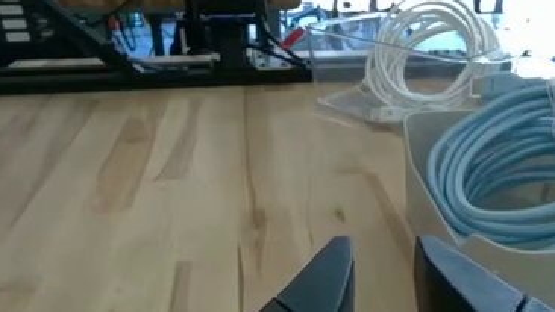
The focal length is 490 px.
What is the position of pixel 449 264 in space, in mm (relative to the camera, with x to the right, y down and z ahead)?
(32, 20, 88)

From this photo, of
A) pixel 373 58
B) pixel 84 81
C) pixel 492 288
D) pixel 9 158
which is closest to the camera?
pixel 492 288

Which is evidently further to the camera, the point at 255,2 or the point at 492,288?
the point at 255,2

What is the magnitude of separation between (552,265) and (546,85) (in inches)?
5.89

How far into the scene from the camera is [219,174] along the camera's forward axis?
0.484 m

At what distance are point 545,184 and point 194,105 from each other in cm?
45.1

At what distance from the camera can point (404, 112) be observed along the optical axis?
0.562 metres

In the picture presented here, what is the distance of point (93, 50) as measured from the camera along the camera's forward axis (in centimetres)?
71.4

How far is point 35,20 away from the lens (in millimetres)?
784

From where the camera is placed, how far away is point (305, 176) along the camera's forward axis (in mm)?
472

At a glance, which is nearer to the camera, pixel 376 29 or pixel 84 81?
pixel 376 29

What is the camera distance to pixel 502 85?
0.346m

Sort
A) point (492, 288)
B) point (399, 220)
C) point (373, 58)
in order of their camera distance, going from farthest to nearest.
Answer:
point (373, 58) > point (399, 220) > point (492, 288)

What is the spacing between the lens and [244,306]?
1.036ft

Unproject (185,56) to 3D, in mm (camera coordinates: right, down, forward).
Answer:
(-136, -150, 787)

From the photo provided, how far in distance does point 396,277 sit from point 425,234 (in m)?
0.041

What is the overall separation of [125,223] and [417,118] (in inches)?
9.74

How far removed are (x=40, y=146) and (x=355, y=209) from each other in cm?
35.3

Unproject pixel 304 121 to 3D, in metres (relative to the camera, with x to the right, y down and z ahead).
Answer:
(0.034, -0.041, 0.601)

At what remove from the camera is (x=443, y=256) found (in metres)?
0.092

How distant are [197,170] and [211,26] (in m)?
0.291

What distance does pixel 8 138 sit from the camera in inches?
23.17

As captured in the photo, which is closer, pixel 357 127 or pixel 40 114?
pixel 357 127
